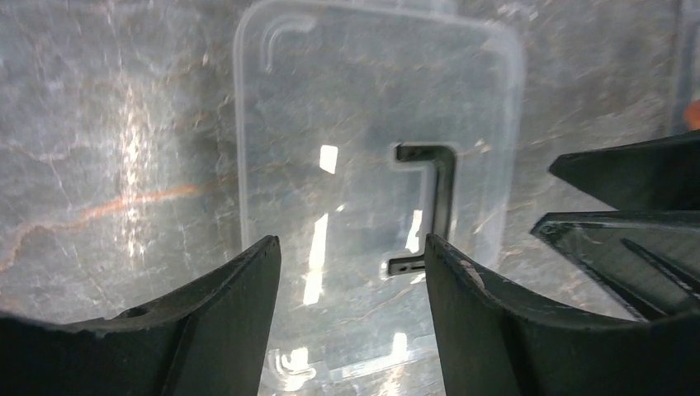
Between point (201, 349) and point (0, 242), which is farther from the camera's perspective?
point (0, 242)

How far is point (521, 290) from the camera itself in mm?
88

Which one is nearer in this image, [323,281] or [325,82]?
[325,82]

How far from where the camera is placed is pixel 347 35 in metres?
0.19

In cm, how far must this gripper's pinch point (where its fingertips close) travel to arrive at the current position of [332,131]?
7.9

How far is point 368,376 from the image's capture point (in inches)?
10.29

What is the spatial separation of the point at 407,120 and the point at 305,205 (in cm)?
8.1

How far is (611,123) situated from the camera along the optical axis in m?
0.29

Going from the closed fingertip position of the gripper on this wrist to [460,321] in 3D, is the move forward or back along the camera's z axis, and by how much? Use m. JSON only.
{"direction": "back", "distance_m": 0.051}

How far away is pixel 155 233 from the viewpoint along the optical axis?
0.595ft

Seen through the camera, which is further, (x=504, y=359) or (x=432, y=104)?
(x=432, y=104)

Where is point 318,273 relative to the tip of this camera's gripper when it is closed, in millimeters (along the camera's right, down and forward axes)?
(-21, 28, 74)

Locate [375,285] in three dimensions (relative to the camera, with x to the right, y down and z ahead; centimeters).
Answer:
(1.3, 5.8, 24.2)

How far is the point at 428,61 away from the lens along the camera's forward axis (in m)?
0.21

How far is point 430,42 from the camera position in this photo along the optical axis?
0.21 metres

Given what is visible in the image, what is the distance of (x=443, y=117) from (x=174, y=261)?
0.588 ft

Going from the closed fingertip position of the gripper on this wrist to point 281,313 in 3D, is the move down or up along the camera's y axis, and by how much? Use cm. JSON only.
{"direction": "down", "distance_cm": 5.2}

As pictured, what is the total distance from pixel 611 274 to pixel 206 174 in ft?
0.65

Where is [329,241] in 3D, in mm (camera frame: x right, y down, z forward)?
(-16, 26, 220)

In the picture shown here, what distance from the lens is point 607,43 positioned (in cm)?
26.5

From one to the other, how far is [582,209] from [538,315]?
0.28 metres

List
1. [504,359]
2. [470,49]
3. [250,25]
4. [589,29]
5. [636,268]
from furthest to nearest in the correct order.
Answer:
1. [589,29]
2. [470,49]
3. [250,25]
4. [636,268]
5. [504,359]

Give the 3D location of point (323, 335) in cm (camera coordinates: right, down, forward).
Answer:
(-2.1, 9.1, 23.7)

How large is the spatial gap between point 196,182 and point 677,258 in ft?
0.71

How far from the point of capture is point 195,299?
3.28 inches

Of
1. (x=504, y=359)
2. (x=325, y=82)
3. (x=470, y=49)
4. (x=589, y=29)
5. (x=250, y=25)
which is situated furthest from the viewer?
(x=589, y=29)

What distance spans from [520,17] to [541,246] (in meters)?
0.18
